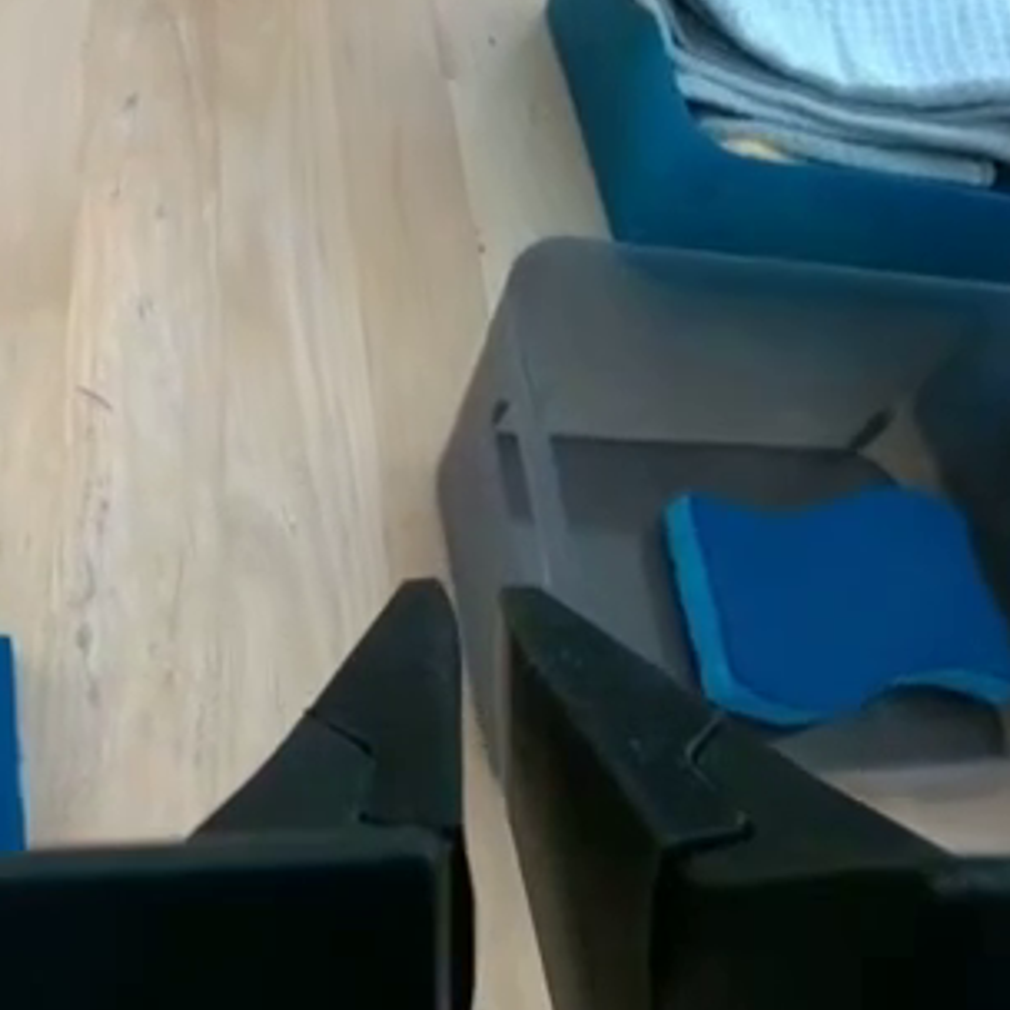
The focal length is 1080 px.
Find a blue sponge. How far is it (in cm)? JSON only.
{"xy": [835, 603], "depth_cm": 32.2}
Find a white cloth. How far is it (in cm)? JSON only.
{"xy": [872, 51], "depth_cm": 40.1}
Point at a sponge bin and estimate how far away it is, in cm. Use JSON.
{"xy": [762, 383], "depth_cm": 34.6}
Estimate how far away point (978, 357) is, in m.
0.343
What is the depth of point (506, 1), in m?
0.482
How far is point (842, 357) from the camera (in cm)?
34.0
